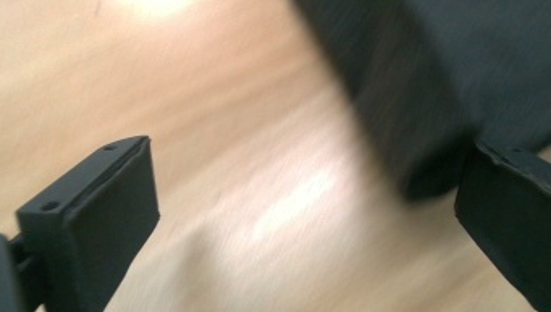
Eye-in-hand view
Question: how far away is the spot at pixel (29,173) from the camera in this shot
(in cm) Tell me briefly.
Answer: The depth of the spot at pixel (29,173) is 14.0 cm.

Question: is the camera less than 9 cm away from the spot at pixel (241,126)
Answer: No

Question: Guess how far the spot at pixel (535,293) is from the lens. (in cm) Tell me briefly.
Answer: Measured from the camera, the spot at pixel (535,293) is 7.2 cm away.

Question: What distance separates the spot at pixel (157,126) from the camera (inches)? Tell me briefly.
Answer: The depth of the spot at pixel (157,126) is 5.8 in.

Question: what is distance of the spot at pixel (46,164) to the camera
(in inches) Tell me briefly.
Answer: The spot at pixel (46,164) sits 5.6 in from the camera.

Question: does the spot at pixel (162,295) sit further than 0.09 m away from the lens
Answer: Yes

